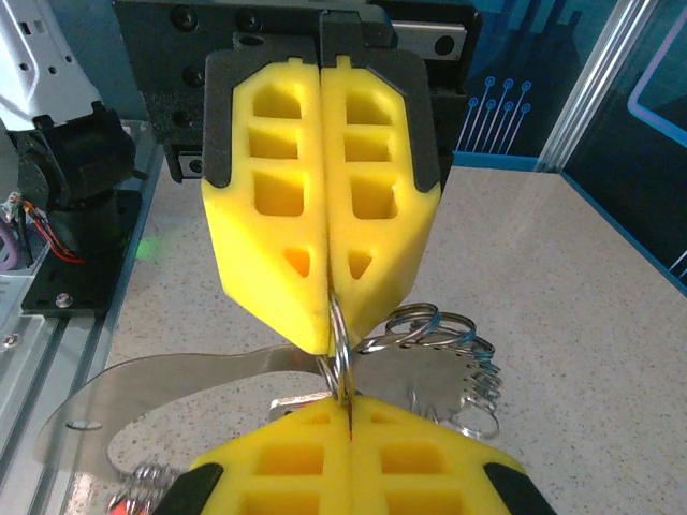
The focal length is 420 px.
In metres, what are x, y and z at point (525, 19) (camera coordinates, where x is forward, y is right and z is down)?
(0.684, 0.297, -0.399)

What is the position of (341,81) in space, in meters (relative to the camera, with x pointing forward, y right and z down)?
(0.098, -0.001, -0.042)

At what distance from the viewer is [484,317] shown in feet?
1.557

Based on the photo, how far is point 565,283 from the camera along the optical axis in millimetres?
547

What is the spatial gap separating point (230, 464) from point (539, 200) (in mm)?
748

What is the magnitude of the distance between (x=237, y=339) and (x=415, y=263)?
331mm

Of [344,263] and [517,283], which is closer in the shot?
[344,263]

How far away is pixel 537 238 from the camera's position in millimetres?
618

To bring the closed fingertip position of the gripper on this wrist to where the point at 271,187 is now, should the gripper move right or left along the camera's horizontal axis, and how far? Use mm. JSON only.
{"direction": "left", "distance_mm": 17}

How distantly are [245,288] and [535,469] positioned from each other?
1.165ft

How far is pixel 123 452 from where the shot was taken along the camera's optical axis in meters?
0.304

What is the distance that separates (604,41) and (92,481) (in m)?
0.923

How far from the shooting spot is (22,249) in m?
0.431

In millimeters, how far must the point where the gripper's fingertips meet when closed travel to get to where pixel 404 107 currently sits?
72

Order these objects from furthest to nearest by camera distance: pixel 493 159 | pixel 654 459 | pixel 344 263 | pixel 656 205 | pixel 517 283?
pixel 493 159 → pixel 656 205 → pixel 517 283 → pixel 654 459 → pixel 344 263

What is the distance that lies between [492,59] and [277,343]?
2.041ft

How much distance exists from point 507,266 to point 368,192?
50.8 centimetres

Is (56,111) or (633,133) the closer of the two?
(56,111)

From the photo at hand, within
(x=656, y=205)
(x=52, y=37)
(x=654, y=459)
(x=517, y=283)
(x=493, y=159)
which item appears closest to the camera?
(x=52, y=37)

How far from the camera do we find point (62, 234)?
400 millimetres

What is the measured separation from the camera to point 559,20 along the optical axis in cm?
69.5

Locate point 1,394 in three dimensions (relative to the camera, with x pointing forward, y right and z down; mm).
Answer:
(319, -264, 102)

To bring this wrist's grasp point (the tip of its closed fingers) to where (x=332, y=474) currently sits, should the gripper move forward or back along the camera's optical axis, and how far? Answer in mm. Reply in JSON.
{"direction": "back", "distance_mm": 32}

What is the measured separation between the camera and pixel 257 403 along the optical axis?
350mm

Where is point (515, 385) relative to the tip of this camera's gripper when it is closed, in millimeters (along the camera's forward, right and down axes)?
(316, 166, 87)

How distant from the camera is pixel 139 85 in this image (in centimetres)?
11.7

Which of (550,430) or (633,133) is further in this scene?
(633,133)
